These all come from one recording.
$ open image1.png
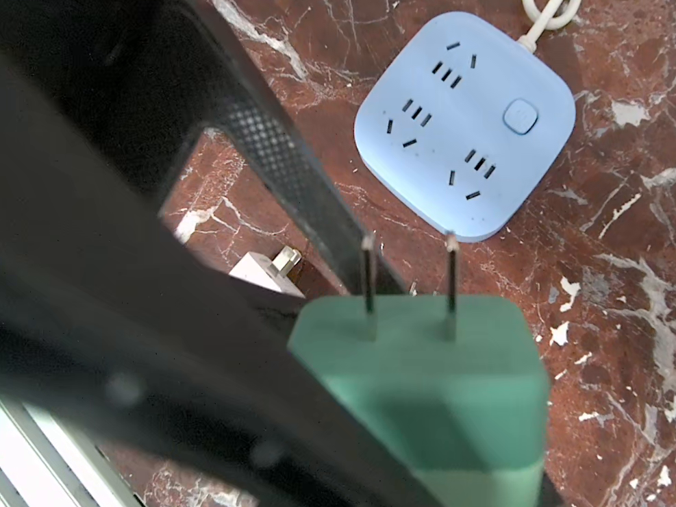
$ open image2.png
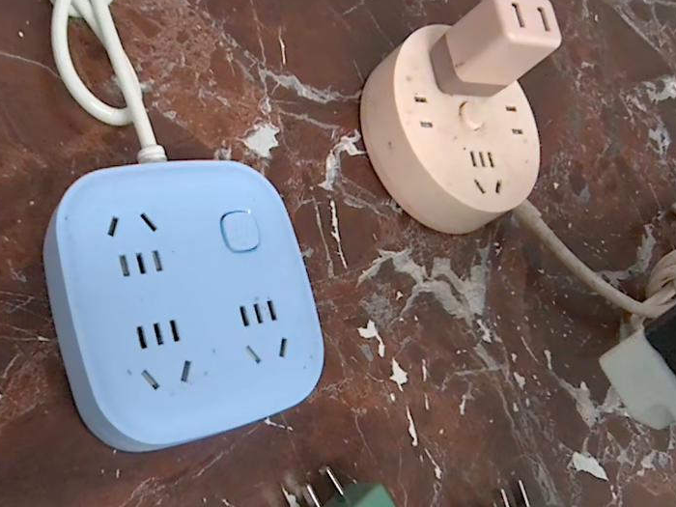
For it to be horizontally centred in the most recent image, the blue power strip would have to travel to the right.
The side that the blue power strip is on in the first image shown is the right.
